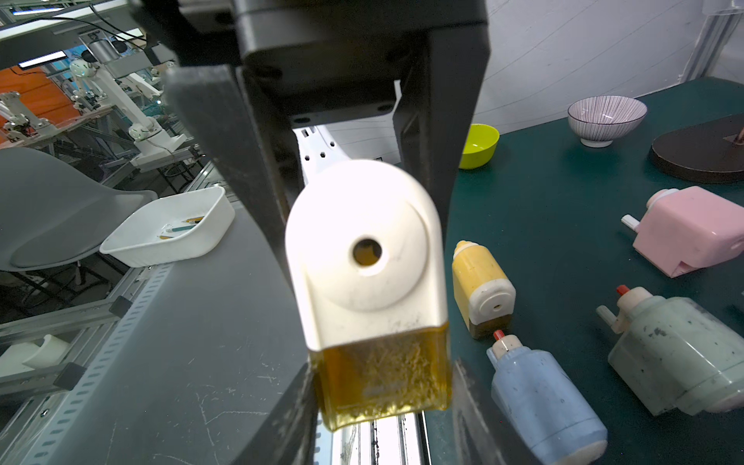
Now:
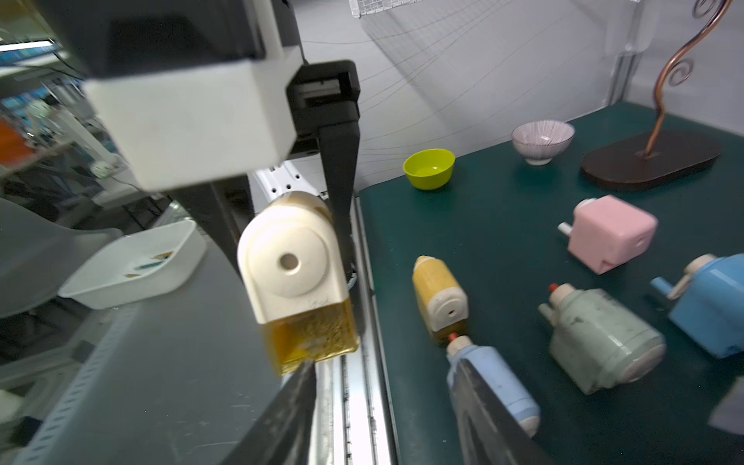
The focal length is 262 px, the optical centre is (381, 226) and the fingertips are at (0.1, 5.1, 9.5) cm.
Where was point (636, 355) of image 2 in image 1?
[742, 385]
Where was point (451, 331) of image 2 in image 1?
[494, 327]
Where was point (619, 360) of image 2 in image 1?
[717, 388]
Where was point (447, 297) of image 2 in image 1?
[495, 289]
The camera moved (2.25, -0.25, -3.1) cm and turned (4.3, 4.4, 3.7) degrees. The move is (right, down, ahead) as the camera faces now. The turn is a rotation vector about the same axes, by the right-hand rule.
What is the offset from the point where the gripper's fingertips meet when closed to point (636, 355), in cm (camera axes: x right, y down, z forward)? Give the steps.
Same point in image 1: (742, 385)
Lens distortion: small
With the camera's turn undone = (742, 385) rotated by (-4.3, -4.4, -3.7) degrees = (712, 374)
Shift in x = 712 - 636 = 76 px
Pixels from centre = 712 - 381 = 331 px
Depth = (focal length × move right - pixels from centre × move ahead) / shift = (262 × 2.25 - 331 × (-3.1)) / 76 = (589.5 - (-1026.1)) / 76 = 1615.6 / 76 = 21.3 cm
Right of the camera ≈ 20.8 cm
Down from the camera ≈ 9.8 cm
From the fingertips = (right, down, depth) - fingertips = (20.8, 9.8, 21.3) - (0.1, 5.1, 9.5) = (20.7, 4.7, 11.8) cm
Between the fingers? no
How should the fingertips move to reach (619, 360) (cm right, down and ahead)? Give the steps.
Same point in image 1: (717, 388)
Lens distortion: small
With the camera's turn undone = (717, 388) rotated by (-4.3, -4.4, -3.7) degrees = (691, 379)
Shift in x = 691 - 619 = 72 px
Pixels from centre = 691 - 381 = 310 px
Depth = (focal length × move right - pixels from centre × move ahead) / shift = (262 × 2.25 - 310 × (-3.1)) / 72 = (589.5 - (-961)) / 72 = 1550.5 / 72 = 21.5 cm
Right of the camera ≈ 19.6 cm
Down from the camera ≈ 10.3 cm
From the fingertips = (right, down, depth) - fingertips = (19.6, 10.3, 21.5) - (0.1, 5.1, 9.5) = (19.5, 5.2, 12.0) cm
Between the fingers? no
